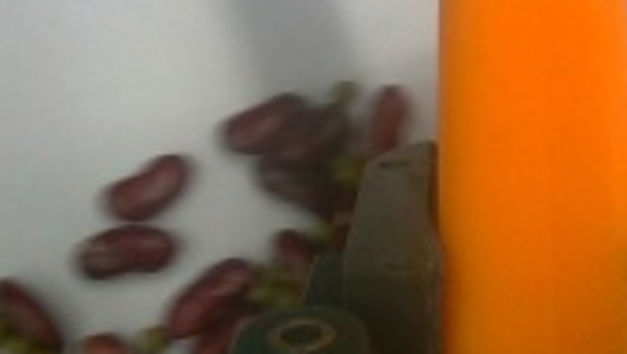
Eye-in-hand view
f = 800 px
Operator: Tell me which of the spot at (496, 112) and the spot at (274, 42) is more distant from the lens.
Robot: the spot at (274, 42)
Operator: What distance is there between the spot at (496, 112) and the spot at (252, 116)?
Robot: 7.8 cm
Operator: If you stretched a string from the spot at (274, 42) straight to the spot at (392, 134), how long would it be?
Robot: 2.8 cm
